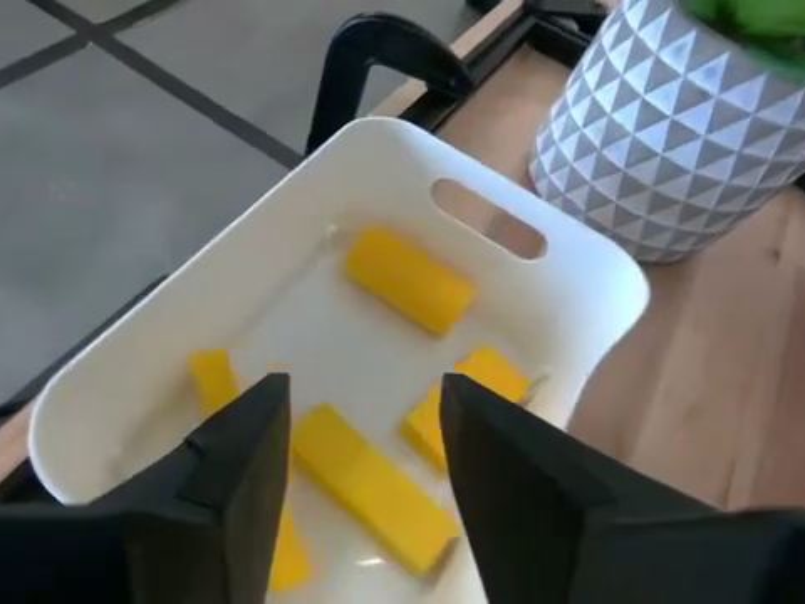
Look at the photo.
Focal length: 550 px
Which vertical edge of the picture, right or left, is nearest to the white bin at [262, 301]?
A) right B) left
B) left

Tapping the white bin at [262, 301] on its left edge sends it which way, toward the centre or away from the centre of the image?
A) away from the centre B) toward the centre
B) toward the centre

